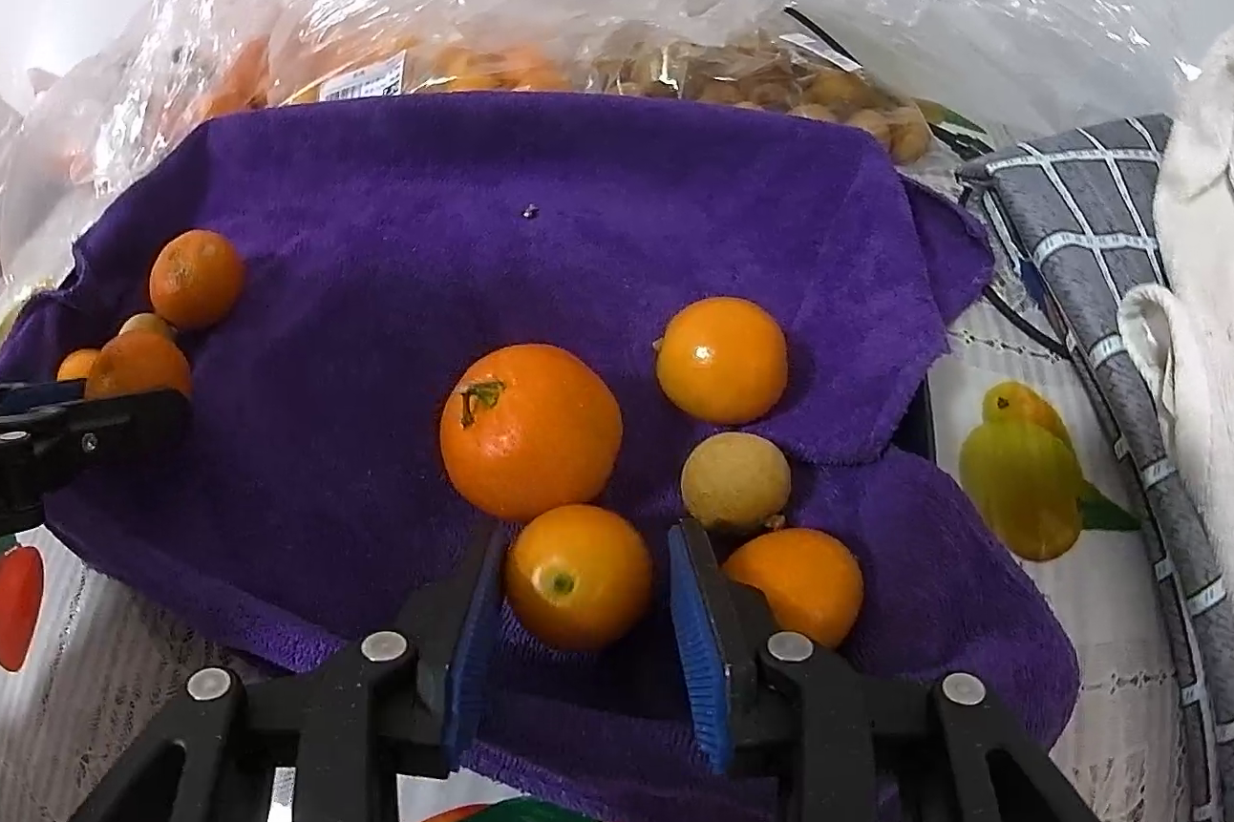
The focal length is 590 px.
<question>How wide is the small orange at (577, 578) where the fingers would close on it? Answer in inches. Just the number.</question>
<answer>1.1</answer>
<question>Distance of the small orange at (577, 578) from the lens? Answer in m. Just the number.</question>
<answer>0.102</answer>
